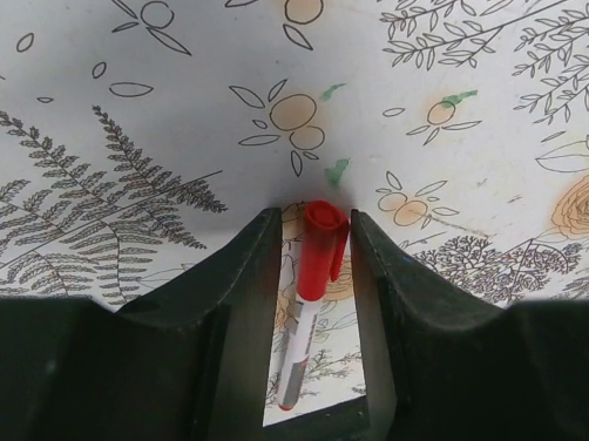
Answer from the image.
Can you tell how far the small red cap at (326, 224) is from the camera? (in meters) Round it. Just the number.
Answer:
0.14
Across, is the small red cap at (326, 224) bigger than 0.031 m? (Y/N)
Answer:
N.
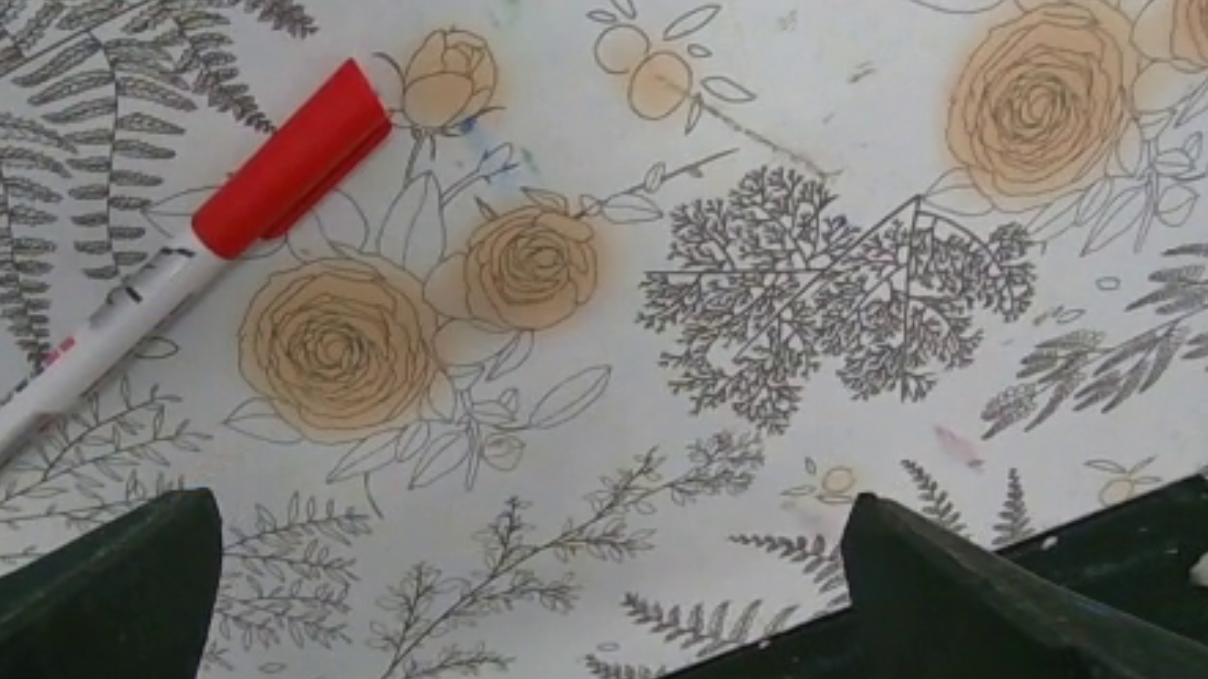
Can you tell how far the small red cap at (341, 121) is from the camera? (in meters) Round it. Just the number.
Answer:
0.19
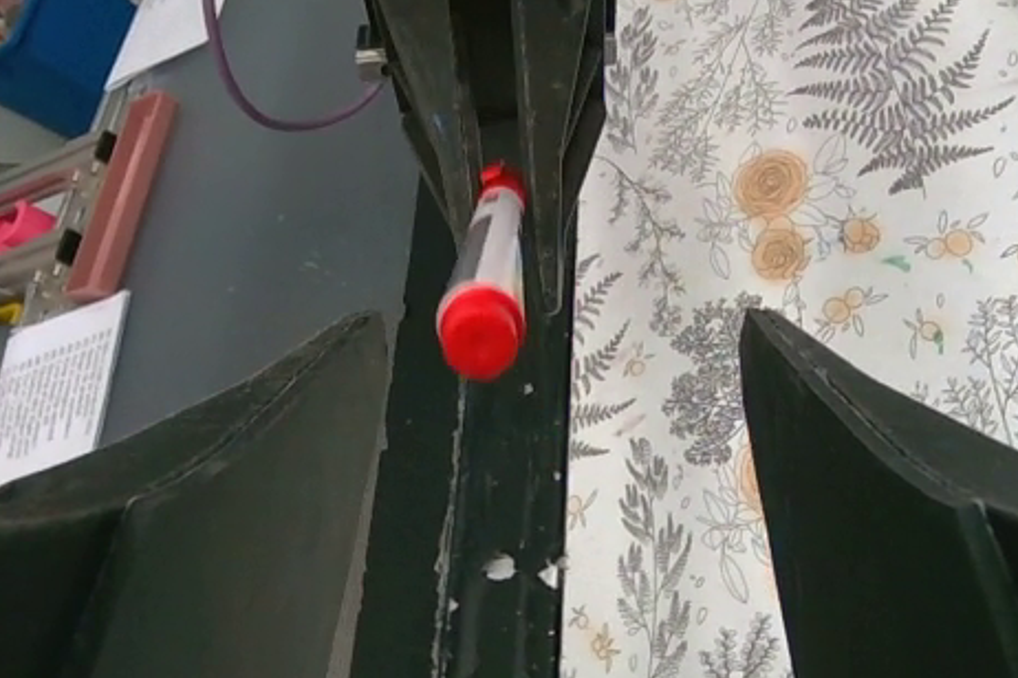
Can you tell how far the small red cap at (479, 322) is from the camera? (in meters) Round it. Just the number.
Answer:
0.11
